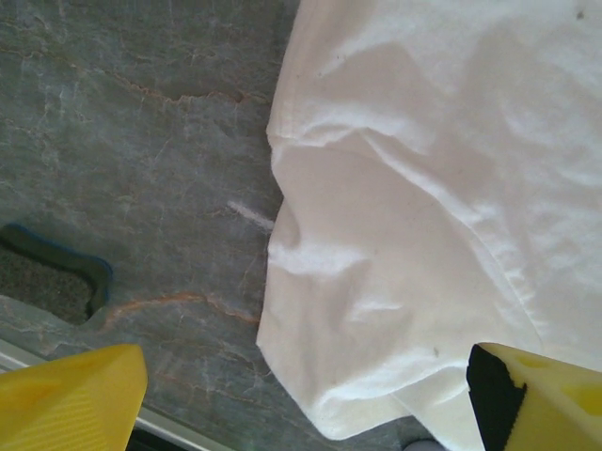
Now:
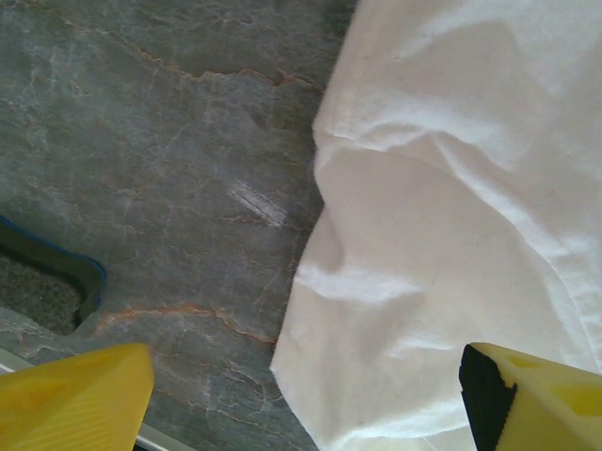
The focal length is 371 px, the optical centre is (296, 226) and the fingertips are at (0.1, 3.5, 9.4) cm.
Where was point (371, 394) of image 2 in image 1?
[340, 355]
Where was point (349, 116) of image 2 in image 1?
[291, 120]
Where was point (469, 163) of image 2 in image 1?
[393, 152]
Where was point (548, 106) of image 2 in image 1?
[445, 102]
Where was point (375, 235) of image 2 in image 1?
[325, 215]
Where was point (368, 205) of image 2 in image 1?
[316, 191]
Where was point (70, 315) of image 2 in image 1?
[83, 306]
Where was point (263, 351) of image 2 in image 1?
[250, 330]
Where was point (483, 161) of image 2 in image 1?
[402, 149]
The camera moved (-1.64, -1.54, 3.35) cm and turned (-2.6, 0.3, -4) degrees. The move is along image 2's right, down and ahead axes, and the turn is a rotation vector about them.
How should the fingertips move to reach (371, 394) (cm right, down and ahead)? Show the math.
Match in image 1: (340, 355)
Lens distortion: small
Corrected for the turn = (340, 355) rotated by (2.6, -0.3, 4) degrees = (329, 339)
Disparity in y = 339 - 394 = -55 px
Pixels from centre = 339 - 226 = 113 px
Depth = (focal length × move down - pixels from centre × move ahead) / disparity = (371 × (-1.54) - 113 × 3.35) / (-55) = (-571.34 - 378.55) / (-55) = -949.89 / (-55) = 17.3 cm
Right of the camera = (x - centre x) × depth / focal length = (371 - 296) × 17.3 / 371 = 3.5 cm
Down from the camera = (y - centre y) × depth / focal length = (394 - 226) × 17.3 / 371 = 7.8 cm
Offset = (right, down, depth) - fingertips = (3.5, 7.8, 17.3) - (0.1, 3.5, 9.4) = (3.4, 4.3, 7.9) cm
Is that point where the fingertips would close? no
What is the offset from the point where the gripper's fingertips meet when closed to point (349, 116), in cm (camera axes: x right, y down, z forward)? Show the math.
Match in image 1: (291, 120)
Lens distortion: small
Corrected for the turn = (291, 120) rotated by (2.6, -0.3, 4) degrees = (297, 101)
Disparity in x = 297 - 349 = -52 px
Pixels from centre = 297 - 296 = 1 px
Depth = (focal length × move right - pixels from centre × move ahead) / disparity = (371 × (-1.64) - 1 × 3.35) / (-52) = (-608.44 - 3.35) / (-52) = -611.79 / (-52) = 11.8 cm
Right of the camera = (x - centre x) × depth / focal length = (349 - 296) × 11.8 / 371 = 1.7 cm
Down from the camera = (y - centre y) × depth / focal length = (116 - 226) × 11.8 / 371 = -3.5 cm
Offset = (right, down, depth) - fingertips = (1.7, -3.5, 11.8) - (0.1, 3.5, 9.4) = (1.6, -7.0, 2.4) cm
Is that point where the fingertips would close? no
